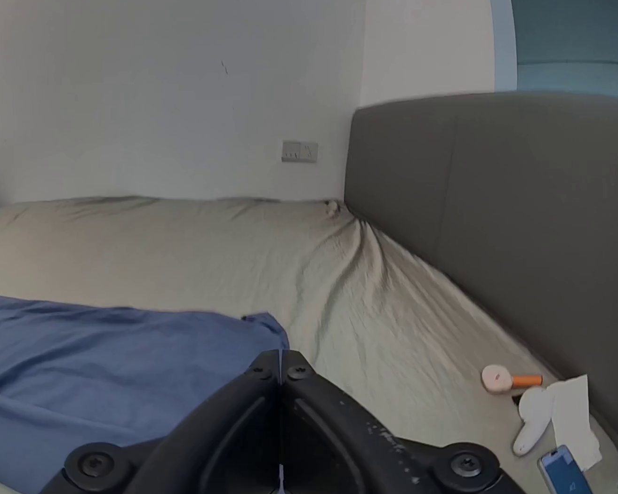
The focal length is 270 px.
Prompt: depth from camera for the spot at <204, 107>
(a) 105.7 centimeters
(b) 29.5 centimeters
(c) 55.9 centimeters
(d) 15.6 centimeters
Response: (a)

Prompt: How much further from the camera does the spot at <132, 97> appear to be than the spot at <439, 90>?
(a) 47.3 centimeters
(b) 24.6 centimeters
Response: (b)

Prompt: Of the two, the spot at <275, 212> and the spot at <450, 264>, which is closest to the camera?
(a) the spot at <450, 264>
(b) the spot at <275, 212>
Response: (a)

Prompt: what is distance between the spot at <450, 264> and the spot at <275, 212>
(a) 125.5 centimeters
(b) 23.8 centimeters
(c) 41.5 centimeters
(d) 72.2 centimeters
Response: (d)

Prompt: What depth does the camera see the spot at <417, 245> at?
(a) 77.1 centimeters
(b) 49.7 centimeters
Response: (a)

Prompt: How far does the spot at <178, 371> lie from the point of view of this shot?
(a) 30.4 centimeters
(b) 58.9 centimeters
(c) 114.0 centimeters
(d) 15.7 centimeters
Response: (a)

